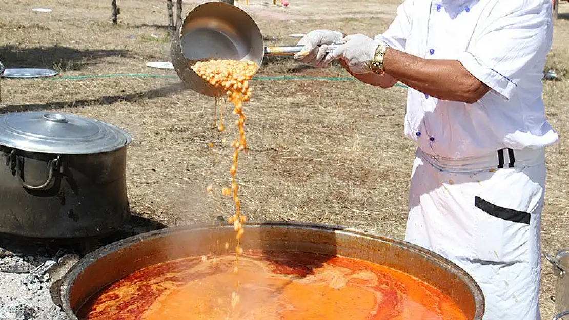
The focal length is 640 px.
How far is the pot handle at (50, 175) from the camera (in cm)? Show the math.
Endpoints: (16, 165), (60, 165)
Real size ≈ 23.6 cm
Size in the image = 60 - 16 = 44 px
Distance from the camera = focal length · real size / size in the image = 640 · 23.6 / 44 = 343.3 cm
